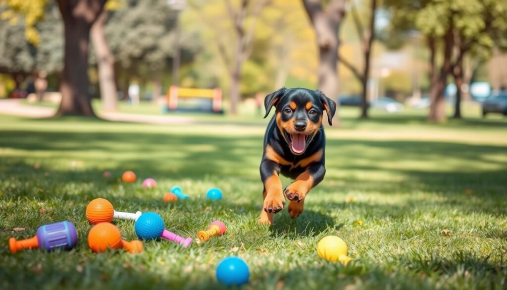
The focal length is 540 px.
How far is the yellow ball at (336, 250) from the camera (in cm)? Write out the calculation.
Edges: (316, 250), (348, 250)
Actual span ≈ 20.4 cm
Span in the image = 348 - 316 = 32 px
Distance = focal length × actual span / span in the image = 540 × 20.4 / 32 = 344.2 cm
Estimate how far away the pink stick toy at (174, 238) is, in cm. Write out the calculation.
Edges: (161, 234), (191, 243)
Actual span ≈ 21.5 cm
Span in the image = √((191 - 161)² + (243 - 234)²) = 31 px
Distance = focal length × actual span / span in the image = 540 × 21.5 / 31 = 374.5 cm
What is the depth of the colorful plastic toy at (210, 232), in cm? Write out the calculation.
Edges: (197, 236), (225, 225)
Actual span ≈ 22.9 cm
Span in the image = √((225 - 197)² + (236 - 225)²) = 30 px
Distance = focal length × actual span / span in the image = 540 × 22.9 / 30 = 412.2 cm
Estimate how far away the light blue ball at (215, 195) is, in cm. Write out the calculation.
Edges: (205, 194), (222, 194)
Actual span ≈ 19.0 cm
Span in the image = 222 - 205 = 17 px
Distance = focal length × actual span / span in the image = 540 × 19.0 / 17 = 603.5 cm
